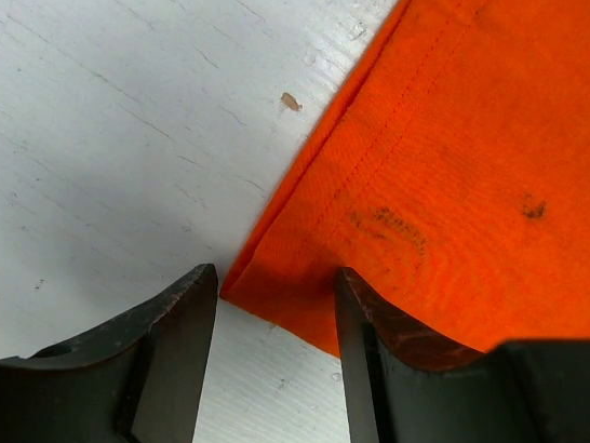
### Which has the larger distance to the camera, the spot at pixel (326, 276) or the spot at pixel (71, 341)?
the spot at pixel (326, 276)

### the spot at pixel (486, 236) vs the spot at pixel (92, 368), which is further away
the spot at pixel (486, 236)

### What's the depth to the spot at pixel (498, 193)?
approximately 5.7 inches

### Along the viewing direction, how far away is the spot at pixel (506, 50)?
approximately 5.1 inches

### Camera distance of the spot at pixel (14, 113)?
approximately 5.2 inches

### Report the point-to-point distance between the spot at pixel (326, 276) and the spot at pixel (486, 236).
approximately 2.3 inches

